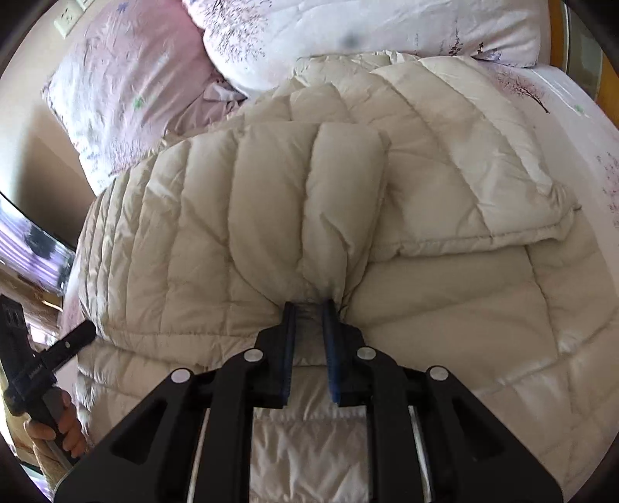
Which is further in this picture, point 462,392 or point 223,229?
point 223,229

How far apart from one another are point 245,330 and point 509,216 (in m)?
0.139

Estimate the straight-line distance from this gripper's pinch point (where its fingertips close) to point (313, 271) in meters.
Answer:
0.040

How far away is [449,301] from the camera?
8.8 centimetres

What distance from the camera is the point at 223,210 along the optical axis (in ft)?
0.380

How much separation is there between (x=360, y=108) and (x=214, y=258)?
14.0cm

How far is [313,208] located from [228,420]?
84mm

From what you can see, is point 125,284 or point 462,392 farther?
point 125,284

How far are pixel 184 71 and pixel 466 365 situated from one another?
0.438m

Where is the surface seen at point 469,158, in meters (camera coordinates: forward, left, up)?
(0.095, -0.084, 0.049)

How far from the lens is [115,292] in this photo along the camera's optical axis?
140 millimetres

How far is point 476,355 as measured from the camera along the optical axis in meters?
0.072

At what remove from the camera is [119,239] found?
0.486 feet

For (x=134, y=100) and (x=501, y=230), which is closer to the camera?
(x=501, y=230)

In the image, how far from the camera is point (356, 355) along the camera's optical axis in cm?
7.5

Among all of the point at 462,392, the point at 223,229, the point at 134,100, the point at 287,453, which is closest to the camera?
the point at 462,392

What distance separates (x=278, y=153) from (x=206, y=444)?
11.9 centimetres

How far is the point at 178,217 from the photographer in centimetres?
12.9

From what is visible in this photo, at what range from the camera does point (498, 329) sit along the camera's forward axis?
7.4 cm

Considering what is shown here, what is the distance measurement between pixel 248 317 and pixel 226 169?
80 millimetres

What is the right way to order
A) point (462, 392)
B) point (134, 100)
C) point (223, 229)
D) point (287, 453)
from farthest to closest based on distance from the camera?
point (134, 100), point (223, 229), point (287, 453), point (462, 392)

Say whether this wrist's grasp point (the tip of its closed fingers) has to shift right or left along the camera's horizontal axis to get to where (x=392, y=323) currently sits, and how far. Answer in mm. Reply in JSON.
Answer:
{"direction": "right", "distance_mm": 34}

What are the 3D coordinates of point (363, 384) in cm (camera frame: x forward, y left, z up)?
(6.6, -1.8, -4.2)

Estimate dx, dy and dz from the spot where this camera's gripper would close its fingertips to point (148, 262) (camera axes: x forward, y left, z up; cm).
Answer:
(0.1, 10.6, 3.0)

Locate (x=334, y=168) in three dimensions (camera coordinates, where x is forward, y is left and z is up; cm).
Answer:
(9.8, -1.1, 3.7)

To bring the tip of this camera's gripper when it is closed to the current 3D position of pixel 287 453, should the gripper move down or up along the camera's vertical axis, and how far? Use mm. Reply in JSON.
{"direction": "down", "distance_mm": 52}

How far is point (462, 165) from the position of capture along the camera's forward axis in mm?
97
